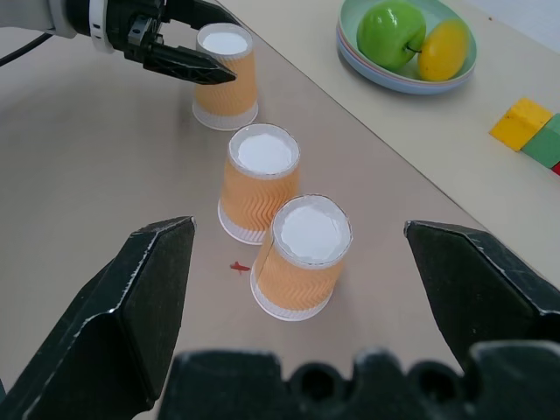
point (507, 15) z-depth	586 mm
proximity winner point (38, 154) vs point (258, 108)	point (38, 154)
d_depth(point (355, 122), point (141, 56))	131 mm
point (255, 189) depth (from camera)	250 mm
